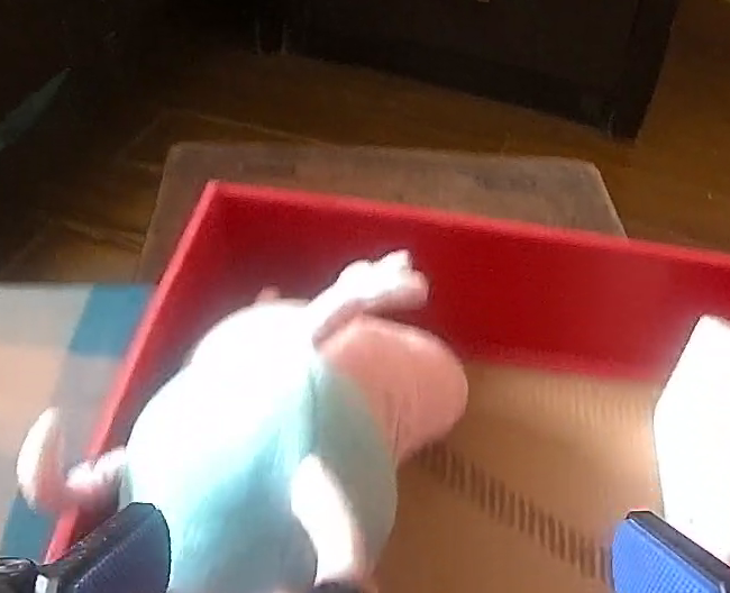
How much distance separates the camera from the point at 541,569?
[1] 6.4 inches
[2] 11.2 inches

2

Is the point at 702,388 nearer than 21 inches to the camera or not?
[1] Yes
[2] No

1

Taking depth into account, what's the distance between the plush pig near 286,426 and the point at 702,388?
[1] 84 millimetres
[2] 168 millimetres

2

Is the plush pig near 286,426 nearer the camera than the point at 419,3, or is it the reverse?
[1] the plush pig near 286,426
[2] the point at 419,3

1

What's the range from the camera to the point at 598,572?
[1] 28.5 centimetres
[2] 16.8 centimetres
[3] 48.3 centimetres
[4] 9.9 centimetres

1

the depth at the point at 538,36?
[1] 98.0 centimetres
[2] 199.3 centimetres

1

